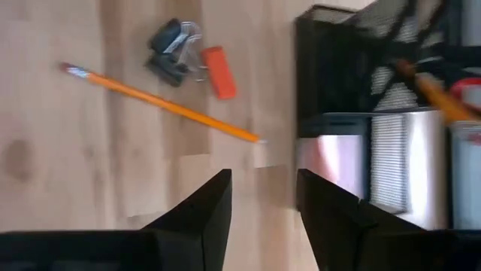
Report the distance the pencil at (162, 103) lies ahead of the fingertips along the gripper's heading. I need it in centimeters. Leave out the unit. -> 12.0
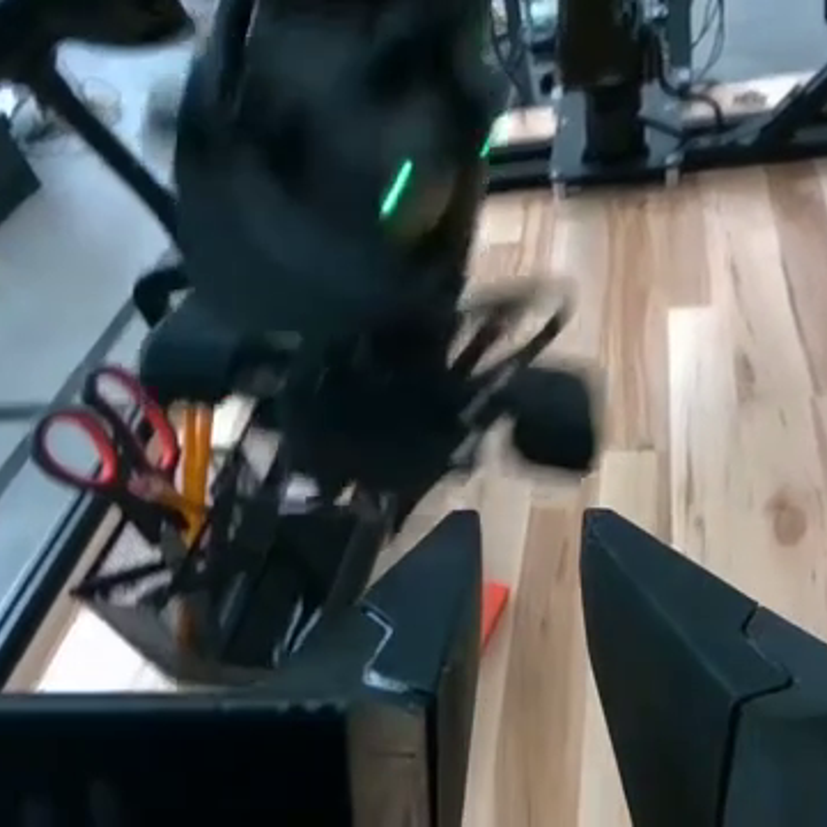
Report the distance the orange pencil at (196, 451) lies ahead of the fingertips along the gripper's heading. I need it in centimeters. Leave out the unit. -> 28.8
